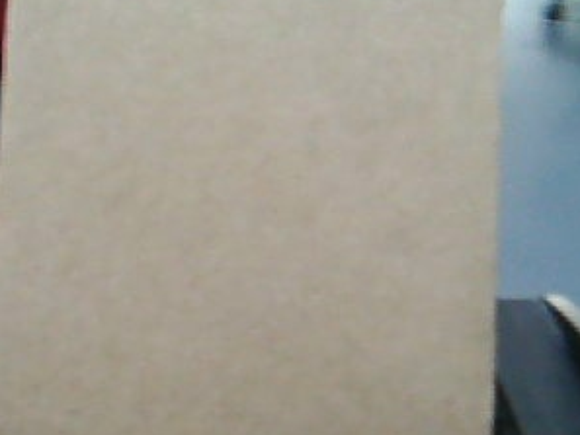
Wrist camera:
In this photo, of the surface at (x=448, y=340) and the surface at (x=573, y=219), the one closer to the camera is the surface at (x=448, y=340).
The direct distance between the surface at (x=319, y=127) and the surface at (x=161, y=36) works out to 17 mm.
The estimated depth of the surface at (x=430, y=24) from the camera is 93 mm.
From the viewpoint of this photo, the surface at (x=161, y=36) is 91 mm away.
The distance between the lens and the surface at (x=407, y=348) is 93 mm.
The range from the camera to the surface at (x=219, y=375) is 91 mm.
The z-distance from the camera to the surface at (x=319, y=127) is 92 mm.
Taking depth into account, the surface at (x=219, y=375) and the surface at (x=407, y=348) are 17 mm apart.
